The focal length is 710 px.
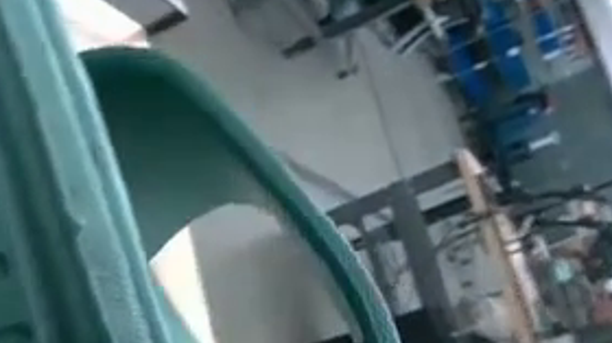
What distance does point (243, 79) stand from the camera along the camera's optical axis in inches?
126.93

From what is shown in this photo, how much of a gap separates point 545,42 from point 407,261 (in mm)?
2416

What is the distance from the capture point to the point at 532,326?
269.6 centimetres

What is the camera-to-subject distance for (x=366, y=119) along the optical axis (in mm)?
4697

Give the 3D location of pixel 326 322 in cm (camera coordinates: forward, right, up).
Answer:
(308.3, 9.3, -66.3)

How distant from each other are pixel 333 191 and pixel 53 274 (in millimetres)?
3614

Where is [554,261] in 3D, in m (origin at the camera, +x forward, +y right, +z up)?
(2.828, 1.006, -0.362)

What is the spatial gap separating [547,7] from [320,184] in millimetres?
2255

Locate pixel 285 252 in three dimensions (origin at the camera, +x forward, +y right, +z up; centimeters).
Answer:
(302.3, -8.5, -34.6)

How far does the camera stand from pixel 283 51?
3.854m

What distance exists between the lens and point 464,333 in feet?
9.251

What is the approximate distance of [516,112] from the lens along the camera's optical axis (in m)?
4.765

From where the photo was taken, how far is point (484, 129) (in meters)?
4.866

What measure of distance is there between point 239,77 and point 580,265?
65.33 inches

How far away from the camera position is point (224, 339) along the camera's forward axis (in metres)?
2.317

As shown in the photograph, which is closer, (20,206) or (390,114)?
(20,206)

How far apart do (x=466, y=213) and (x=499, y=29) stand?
7.130 ft

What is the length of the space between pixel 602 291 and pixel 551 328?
26.8 cm

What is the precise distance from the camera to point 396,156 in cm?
487.8
